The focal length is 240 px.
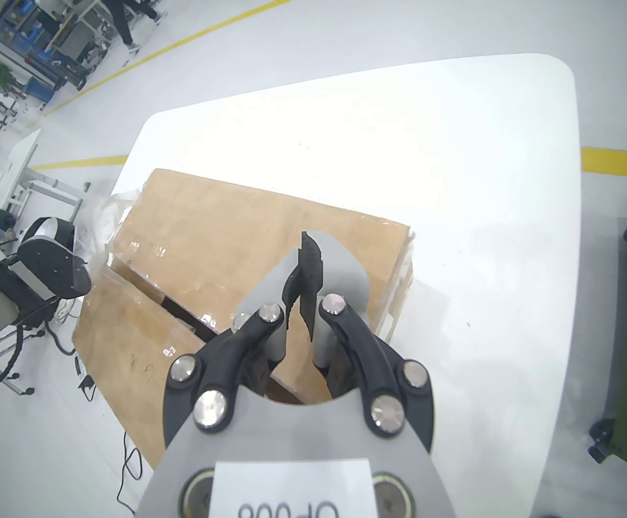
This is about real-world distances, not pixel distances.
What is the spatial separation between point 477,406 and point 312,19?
2.208 metres

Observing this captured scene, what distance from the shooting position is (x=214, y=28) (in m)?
2.130

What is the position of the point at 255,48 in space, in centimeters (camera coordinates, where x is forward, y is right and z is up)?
(171.9, -38.7, 150.7)

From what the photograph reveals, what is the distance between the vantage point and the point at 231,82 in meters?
1.711

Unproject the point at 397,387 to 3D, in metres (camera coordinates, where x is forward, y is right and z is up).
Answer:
(0.065, 0.026, -0.040)

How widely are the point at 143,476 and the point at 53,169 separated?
374.3 centimetres

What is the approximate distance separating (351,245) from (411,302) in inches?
6.75

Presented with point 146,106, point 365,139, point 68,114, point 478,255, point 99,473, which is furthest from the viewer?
point 68,114

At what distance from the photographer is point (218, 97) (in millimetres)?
1721

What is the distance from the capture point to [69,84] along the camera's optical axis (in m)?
4.003

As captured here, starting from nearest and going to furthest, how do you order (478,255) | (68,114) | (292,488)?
(292,488), (478,255), (68,114)

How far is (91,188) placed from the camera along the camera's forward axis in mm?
2132

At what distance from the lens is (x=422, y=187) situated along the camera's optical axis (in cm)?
30.7

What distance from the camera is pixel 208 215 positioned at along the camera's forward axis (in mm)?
216

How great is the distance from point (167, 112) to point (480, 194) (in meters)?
0.827

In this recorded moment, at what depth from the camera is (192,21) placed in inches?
95.00

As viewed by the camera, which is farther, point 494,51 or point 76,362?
point 76,362

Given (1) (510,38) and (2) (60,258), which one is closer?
(2) (60,258)

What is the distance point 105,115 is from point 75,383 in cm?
283.5

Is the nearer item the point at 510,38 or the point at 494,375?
the point at 494,375

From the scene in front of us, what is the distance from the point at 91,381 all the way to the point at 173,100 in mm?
2216

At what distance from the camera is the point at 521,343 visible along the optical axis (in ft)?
0.724

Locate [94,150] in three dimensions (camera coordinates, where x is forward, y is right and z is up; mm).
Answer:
(2387, -2281, 1034)
